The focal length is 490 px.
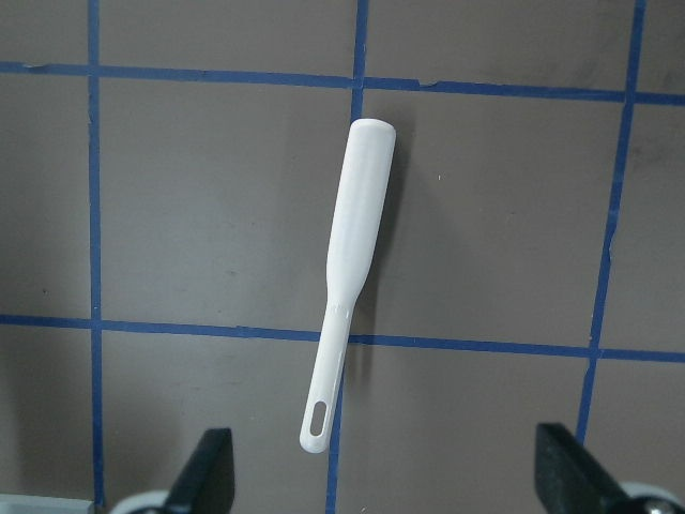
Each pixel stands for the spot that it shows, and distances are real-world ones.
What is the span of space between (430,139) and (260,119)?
0.514 feet

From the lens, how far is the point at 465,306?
0.478 metres

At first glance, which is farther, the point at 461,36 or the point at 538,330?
the point at 538,330

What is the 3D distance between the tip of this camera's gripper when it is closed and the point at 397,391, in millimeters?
343

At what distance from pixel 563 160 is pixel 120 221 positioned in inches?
16.52

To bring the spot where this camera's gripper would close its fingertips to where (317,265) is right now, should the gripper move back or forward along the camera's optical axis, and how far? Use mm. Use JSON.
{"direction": "forward", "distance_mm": 315}

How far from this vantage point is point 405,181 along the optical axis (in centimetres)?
46.0

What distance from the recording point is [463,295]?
476 millimetres

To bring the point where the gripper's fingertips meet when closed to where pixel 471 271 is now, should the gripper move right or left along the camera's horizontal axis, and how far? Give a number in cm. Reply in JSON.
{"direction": "right", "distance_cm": 10.6}

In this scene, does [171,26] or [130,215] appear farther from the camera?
[130,215]

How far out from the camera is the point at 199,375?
493 mm

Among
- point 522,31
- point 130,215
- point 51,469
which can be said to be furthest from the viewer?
point 51,469

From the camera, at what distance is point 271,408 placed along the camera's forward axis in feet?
1.629

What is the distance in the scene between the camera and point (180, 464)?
19.99 inches

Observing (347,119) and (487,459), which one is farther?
(487,459)

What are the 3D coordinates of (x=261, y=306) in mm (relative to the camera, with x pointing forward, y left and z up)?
(482, 85, -52)

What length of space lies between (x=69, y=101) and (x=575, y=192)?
1.559 feet

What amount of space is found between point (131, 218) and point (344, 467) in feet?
1.064

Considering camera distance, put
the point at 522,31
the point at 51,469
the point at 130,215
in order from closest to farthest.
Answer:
the point at 522,31 < the point at 130,215 < the point at 51,469

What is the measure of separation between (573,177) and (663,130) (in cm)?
9.0

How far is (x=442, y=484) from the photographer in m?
0.504

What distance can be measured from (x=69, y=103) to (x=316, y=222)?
25.2cm

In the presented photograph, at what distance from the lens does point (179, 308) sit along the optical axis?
48.5cm

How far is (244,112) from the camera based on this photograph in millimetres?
452

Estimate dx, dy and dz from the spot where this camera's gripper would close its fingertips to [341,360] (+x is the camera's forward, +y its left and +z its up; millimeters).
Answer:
(261, 17, -31)

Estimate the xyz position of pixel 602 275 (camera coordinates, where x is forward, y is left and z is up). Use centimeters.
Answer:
(47.0, -24.1, -2.1)

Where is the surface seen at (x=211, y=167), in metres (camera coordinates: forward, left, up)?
(0.461, 0.128, 0.080)
